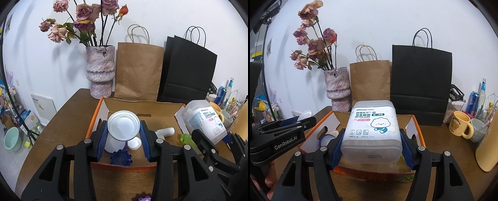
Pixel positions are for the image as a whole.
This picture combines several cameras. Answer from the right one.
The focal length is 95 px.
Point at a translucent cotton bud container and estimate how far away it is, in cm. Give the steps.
Location: (372, 133)
Opposite edges: (344, 132), (399, 131)
Apparent span = sqrt((399 - 344)^2 + (132 - 131)^2) = 55 px
Real span ≈ 5.7 cm
Depth = focal length * real span / apparent span = 95 * 5.7 / 55 = 9.8 cm
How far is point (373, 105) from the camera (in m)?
0.130
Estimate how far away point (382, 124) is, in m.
0.099
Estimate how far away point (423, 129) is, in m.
0.347
